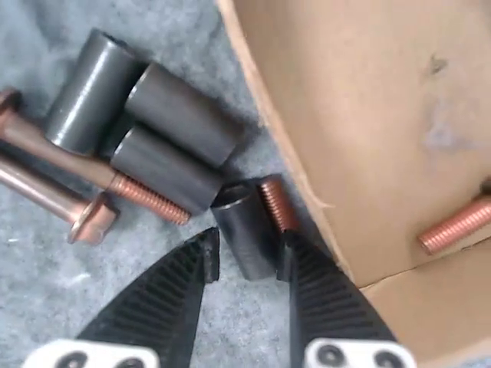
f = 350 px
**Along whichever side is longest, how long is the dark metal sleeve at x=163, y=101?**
Measured along its longest side, the dark metal sleeve at x=163, y=101 is about 1.5 inches.

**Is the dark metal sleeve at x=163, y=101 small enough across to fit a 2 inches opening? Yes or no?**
yes

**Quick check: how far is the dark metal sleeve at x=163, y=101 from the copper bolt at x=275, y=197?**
The dark metal sleeve at x=163, y=101 and the copper bolt at x=275, y=197 are 2.3 inches apart.

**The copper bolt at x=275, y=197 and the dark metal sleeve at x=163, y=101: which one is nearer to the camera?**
In this photo, of the copper bolt at x=275, y=197 and the dark metal sleeve at x=163, y=101, the one closer to the camera is the dark metal sleeve.

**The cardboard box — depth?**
The distance between the lens and the cardboard box is 5.3 inches.

